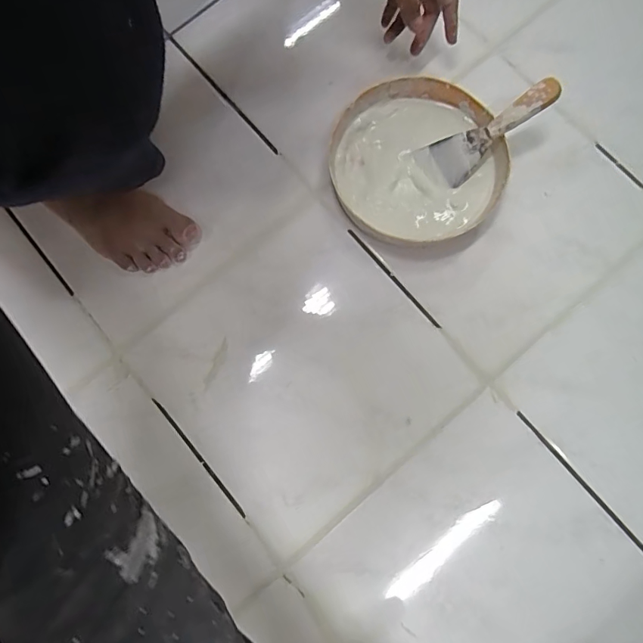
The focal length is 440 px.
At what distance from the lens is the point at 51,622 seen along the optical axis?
9.20 inches

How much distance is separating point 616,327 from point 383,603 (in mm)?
400

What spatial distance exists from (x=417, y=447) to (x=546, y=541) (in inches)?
6.46

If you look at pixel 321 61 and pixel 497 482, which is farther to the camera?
pixel 321 61

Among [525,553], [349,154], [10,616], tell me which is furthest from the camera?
[349,154]

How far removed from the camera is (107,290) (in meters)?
0.531

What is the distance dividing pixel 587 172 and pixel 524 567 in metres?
0.452

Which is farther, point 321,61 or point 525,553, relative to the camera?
point 321,61

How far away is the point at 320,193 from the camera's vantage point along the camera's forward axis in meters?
0.540

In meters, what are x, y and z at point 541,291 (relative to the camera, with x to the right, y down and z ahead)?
(0.251, -0.034, 0.504)

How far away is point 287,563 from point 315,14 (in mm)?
668

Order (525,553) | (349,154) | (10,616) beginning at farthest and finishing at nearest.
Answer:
(349,154) → (525,553) → (10,616)

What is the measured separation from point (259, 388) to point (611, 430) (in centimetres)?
39.6

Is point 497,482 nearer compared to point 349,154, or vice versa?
point 497,482

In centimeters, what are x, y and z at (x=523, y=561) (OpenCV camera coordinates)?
(21.4, 25.4, 46.8)

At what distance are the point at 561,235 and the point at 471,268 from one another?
112 millimetres

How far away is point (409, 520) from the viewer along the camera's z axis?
47.9 centimetres

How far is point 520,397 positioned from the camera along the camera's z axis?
49.5 cm

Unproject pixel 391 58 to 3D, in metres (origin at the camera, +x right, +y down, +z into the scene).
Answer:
(0.089, -0.333, 0.560)

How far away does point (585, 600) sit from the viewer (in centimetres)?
46.1

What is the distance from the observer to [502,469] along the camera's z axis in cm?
48.0

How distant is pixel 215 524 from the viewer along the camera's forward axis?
481 mm

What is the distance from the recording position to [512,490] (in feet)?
1.563
